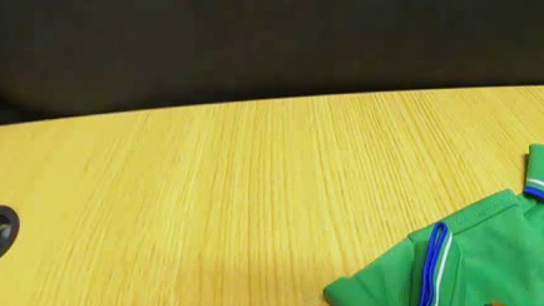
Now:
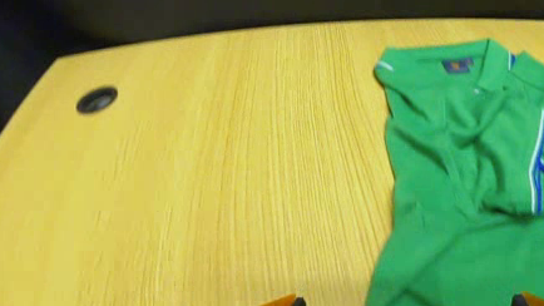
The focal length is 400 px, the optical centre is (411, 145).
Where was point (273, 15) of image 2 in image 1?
[304, 73]
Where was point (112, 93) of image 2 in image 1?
[9, 226]
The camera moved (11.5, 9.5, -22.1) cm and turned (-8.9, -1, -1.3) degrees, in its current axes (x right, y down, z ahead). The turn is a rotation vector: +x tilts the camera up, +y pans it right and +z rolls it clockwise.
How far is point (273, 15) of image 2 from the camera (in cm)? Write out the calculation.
Same point in image 1: (304, 73)
Lens distortion: too large to triangulate
Depth by eye ≈ 50.4 cm
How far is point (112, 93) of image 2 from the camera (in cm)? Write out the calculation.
Same point in image 1: (9, 226)
Lens distortion: too large to triangulate
Depth by eye ≈ 36.6 cm
